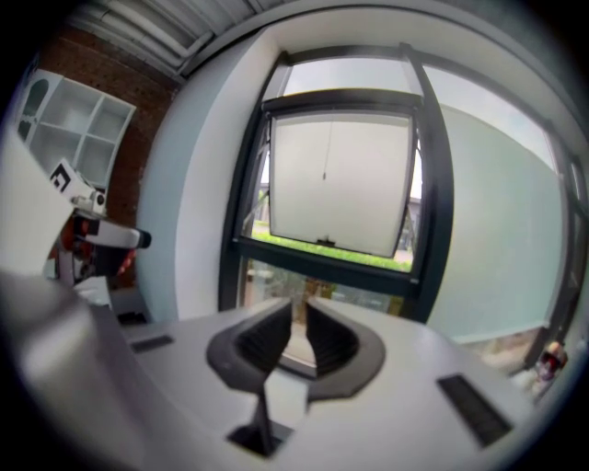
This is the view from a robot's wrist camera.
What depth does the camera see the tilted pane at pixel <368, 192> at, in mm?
685
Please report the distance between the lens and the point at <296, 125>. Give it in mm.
716
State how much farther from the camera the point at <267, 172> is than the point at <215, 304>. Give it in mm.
178
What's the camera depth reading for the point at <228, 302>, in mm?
734
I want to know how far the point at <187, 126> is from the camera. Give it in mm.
494
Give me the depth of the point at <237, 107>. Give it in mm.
553
